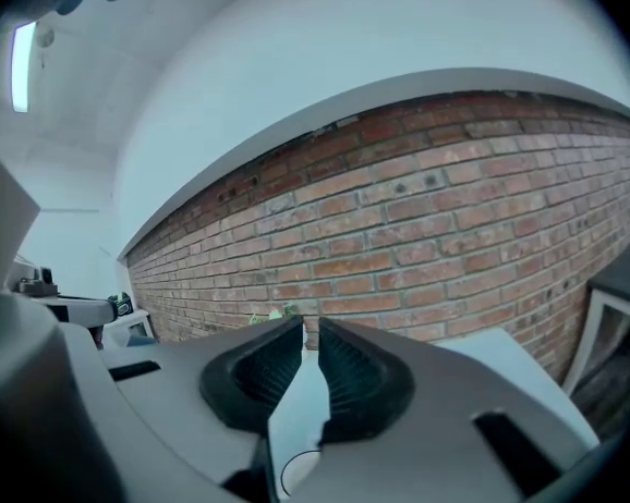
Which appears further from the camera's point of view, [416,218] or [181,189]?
[181,189]

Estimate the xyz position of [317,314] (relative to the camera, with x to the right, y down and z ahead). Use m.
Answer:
(0.009, 0.198, 0.506)

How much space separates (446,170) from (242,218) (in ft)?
2.17

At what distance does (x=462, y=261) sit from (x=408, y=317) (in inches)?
8.13

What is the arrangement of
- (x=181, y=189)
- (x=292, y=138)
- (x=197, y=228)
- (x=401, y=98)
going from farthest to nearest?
(x=197, y=228) > (x=181, y=189) > (x=292, y=138) > (x=401, y=98)

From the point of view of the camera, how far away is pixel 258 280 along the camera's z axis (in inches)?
22.61

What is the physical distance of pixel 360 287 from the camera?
45.0cm

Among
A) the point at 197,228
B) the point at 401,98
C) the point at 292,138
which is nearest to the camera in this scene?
the point at 401,98

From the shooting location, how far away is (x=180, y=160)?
19.68 inches

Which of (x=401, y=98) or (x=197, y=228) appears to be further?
(x=197, y=228)

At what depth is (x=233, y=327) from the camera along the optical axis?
2.168 feet

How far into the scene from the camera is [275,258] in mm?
539

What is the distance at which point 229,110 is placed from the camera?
15.13 inches

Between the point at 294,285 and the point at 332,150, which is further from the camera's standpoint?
the point at 294,285

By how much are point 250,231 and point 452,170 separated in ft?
2.15

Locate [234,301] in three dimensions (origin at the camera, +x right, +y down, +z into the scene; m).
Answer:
(-0.333, 0.211, 0.636)

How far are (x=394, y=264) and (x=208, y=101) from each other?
0.87 m

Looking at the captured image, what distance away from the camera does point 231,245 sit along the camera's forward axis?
1.995 ft

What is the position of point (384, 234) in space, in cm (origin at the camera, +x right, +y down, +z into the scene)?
(18.1, -4.3, 41.2)

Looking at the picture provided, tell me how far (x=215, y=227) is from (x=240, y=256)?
7.57 inches

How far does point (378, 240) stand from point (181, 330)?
1324 mm

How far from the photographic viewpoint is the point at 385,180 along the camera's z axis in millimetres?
393

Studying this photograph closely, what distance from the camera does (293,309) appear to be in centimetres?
53.5
